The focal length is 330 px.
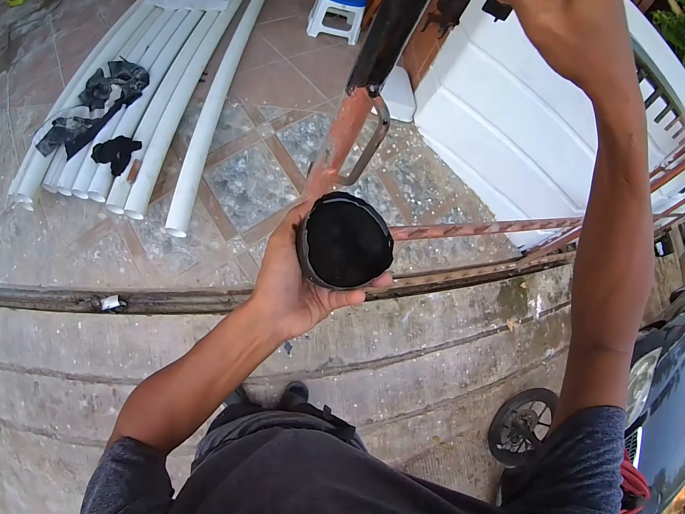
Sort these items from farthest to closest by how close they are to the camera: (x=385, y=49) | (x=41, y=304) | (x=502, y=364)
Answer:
(x=502, y=364), (x=41, y=304), (x=385, y=49)

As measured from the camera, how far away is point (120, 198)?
1.014 meters

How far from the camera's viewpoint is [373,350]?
58.22 inches

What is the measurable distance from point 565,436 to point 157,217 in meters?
1.470

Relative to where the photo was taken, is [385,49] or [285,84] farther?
[285,84]

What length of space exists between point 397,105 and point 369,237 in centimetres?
155.6

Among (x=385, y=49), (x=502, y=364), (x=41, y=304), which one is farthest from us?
(x=502, y=364)

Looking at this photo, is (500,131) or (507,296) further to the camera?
(507,296)

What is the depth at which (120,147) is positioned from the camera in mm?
1017

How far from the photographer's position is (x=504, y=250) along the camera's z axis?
178.0 cm

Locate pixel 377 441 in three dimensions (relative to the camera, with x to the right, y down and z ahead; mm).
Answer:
(179, 880, 1380)

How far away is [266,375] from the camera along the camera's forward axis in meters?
1.324

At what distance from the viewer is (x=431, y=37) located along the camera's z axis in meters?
1.393

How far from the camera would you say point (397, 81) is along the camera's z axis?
1589 mm

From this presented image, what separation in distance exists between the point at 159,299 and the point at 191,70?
1107 millimetres

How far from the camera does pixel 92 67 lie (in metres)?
1.008

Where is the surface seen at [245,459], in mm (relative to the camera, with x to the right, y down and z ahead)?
(-107, 242, 321)

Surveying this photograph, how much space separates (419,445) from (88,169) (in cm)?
195.7

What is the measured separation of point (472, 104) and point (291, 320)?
1.424 m

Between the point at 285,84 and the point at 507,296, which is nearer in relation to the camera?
the point at 285,84

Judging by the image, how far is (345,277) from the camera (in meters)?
0.279

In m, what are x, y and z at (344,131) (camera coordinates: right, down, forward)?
(0.004, -0.159, 0.396)

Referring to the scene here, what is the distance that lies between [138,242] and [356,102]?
1.242 m
